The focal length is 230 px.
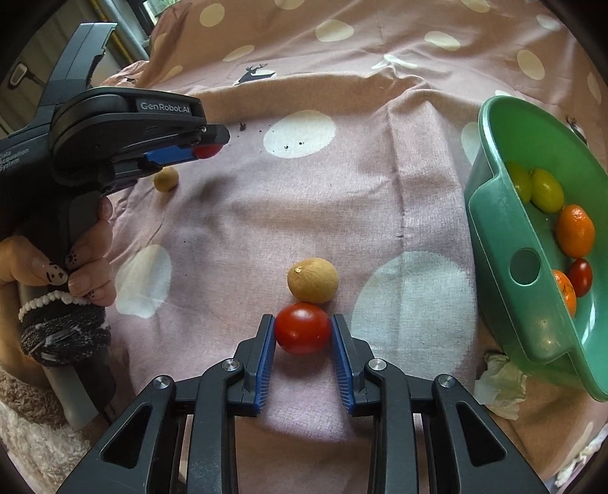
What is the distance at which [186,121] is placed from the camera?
96mm

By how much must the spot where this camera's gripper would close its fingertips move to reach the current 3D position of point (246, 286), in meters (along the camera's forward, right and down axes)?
(0.017, -0.037, -0.020)

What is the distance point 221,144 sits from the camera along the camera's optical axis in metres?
0.165

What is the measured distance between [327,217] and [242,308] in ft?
0.262

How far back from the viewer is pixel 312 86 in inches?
7.46

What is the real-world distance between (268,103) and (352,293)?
21.1cm

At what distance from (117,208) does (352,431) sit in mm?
248

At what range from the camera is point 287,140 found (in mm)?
194

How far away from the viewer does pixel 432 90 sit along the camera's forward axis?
0.143 m

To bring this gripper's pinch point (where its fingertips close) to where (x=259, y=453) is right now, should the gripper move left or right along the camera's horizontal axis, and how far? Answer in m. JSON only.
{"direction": "left", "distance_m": 0.024}

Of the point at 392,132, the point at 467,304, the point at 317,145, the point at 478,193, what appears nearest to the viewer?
the point at 478,193

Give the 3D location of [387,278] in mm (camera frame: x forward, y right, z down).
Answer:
(118, 44, 9)

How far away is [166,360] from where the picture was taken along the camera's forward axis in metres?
0.124

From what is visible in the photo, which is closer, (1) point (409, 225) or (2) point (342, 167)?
(1) point (409, 225)

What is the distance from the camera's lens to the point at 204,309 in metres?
0.145

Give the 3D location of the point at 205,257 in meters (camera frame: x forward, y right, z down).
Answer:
(0.161, -0.071, -0.002)

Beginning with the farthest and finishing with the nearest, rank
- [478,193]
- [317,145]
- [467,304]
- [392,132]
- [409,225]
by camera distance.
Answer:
[317,145]
[392,132]
[409,225]
[467,304]
[478,193]

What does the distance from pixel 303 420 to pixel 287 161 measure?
18.1 centimetres

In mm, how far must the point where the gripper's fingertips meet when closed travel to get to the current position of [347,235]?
60

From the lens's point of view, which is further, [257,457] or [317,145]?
[317,145]

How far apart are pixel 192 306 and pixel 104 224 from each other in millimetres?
85

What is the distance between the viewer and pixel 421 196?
124 mm

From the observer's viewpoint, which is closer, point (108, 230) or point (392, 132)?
point (108, 230)

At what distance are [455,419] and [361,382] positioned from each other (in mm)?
37

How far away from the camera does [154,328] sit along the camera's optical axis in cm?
14.2

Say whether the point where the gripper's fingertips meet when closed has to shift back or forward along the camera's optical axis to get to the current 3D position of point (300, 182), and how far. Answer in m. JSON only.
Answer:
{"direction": "forward", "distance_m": 0.041}

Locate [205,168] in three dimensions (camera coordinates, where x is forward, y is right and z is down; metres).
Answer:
(0.200, -0.094, -0.089)
